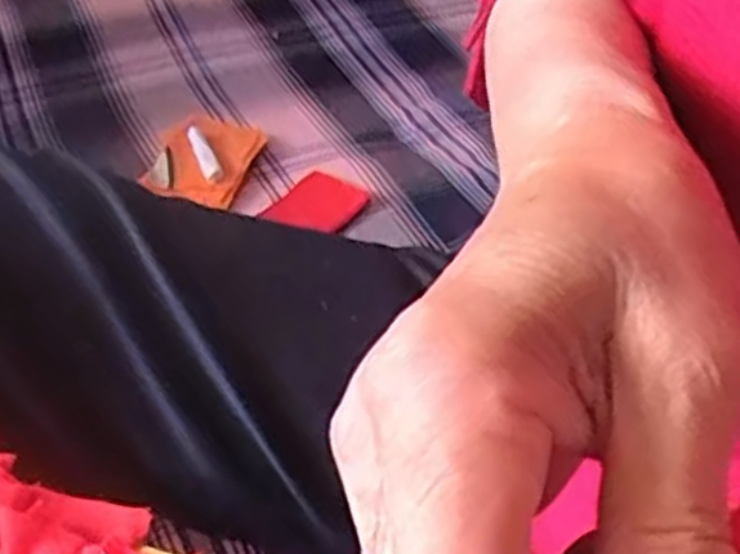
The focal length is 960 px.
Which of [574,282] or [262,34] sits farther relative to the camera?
[262,34]

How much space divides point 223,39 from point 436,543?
725 millimetres

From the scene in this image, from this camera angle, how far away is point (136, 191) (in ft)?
1.463

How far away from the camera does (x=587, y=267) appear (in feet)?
0.520

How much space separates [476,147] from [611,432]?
567 millimetres

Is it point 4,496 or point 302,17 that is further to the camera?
point 302,17

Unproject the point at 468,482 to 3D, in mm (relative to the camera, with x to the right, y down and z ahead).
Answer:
(14, 30, 138)

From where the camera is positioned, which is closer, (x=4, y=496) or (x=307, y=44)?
(x=4, y=496)

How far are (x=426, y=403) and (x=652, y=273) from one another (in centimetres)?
4.7

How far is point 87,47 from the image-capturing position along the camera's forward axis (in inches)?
31.66

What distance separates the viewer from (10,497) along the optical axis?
0.714ft

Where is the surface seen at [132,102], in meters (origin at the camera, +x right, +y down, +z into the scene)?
(-0.184, -0.133, 0.758)

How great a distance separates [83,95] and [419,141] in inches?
10.68

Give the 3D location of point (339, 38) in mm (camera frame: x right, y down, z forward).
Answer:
(-26, -197, 824)

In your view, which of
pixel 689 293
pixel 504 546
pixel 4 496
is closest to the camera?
pixel 504 546

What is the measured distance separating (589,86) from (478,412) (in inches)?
4.11

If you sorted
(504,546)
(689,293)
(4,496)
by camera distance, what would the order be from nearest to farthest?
(504,546) → (689,293) → (4,496)

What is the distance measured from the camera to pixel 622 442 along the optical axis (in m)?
0.158

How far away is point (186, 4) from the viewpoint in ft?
2.743

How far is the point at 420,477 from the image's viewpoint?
0.464 feet

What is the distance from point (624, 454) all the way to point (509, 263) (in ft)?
0.121

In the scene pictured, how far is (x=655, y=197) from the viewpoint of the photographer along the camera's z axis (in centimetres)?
17.4

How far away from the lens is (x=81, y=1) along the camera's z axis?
0.843 metres
